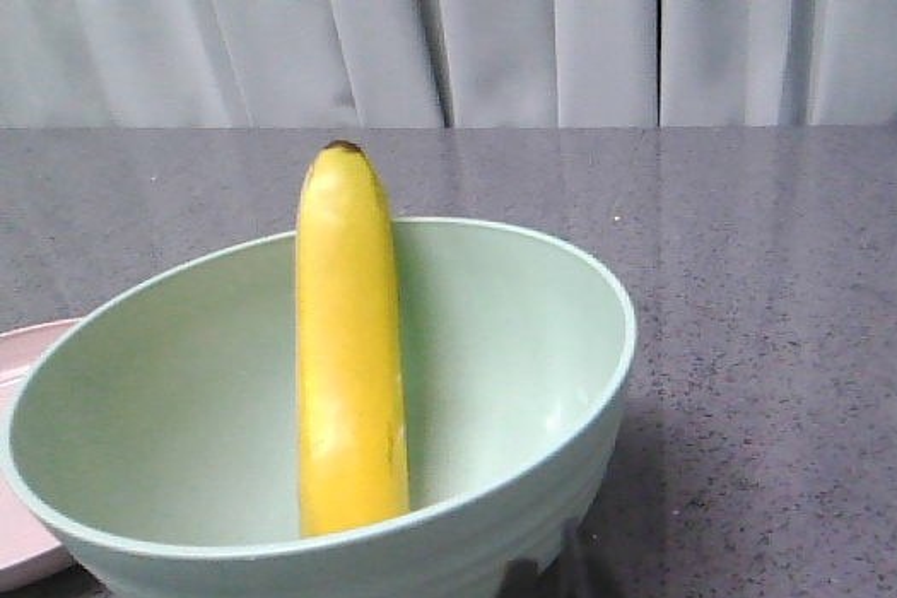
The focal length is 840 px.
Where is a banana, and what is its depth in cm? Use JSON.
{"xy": [351, 410], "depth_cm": 30.7}
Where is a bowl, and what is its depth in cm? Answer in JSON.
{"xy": [149, 443], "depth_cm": 31.3}
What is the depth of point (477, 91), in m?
0.758
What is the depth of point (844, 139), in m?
0.678
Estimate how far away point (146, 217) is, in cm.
64.9
